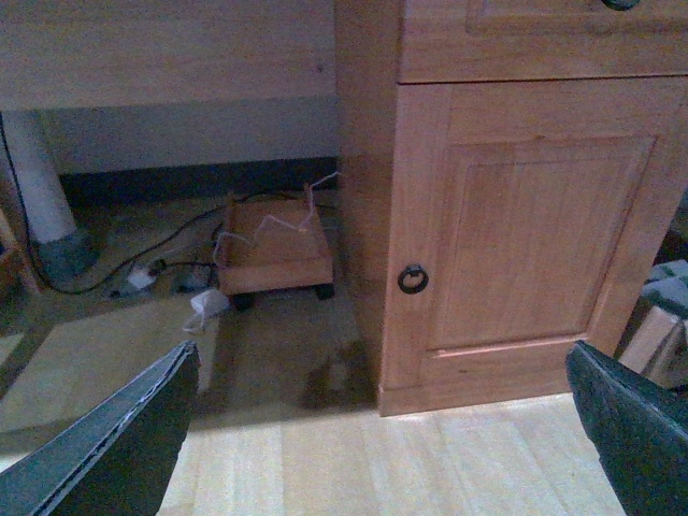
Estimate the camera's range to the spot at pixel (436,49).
425 mm
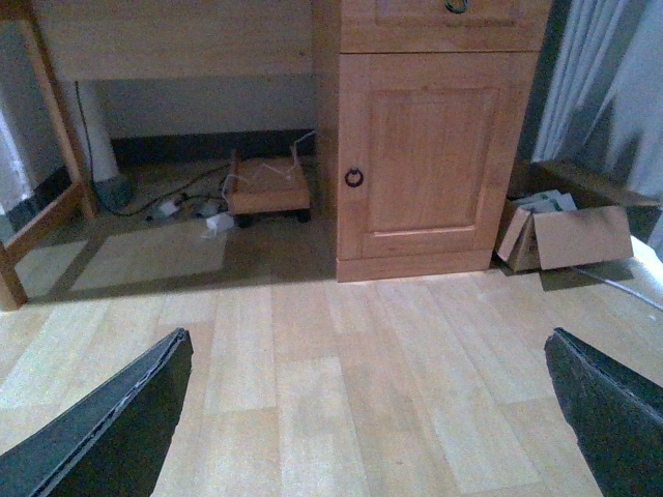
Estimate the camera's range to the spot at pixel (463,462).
629 mm
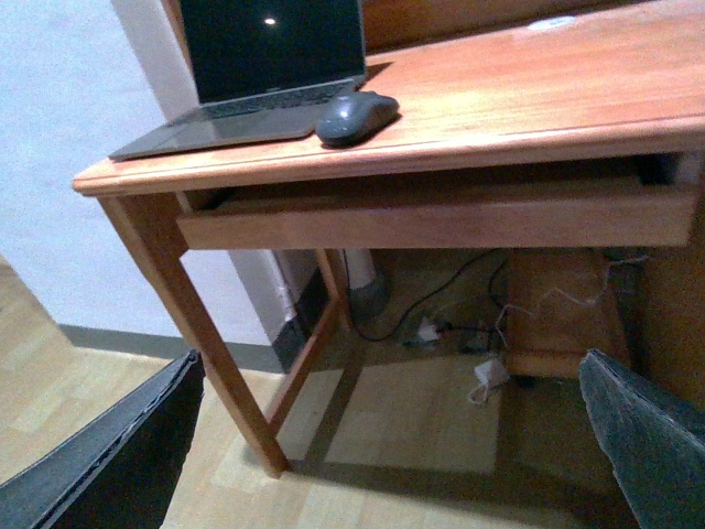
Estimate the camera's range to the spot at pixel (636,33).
512 mm
